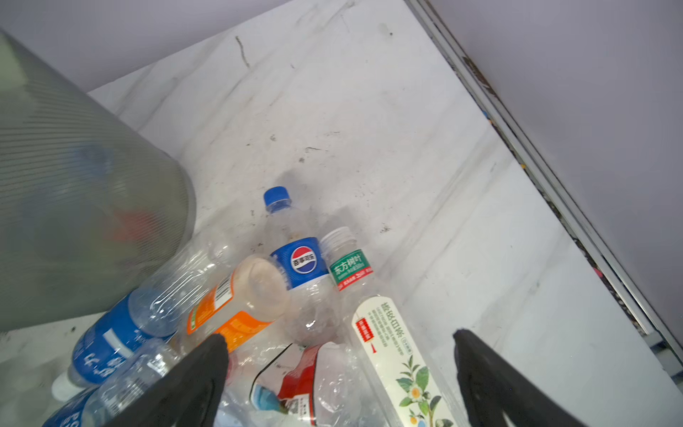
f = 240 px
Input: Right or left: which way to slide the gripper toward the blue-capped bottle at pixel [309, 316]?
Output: left
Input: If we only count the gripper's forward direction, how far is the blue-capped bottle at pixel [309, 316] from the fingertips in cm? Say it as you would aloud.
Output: ten centimetres
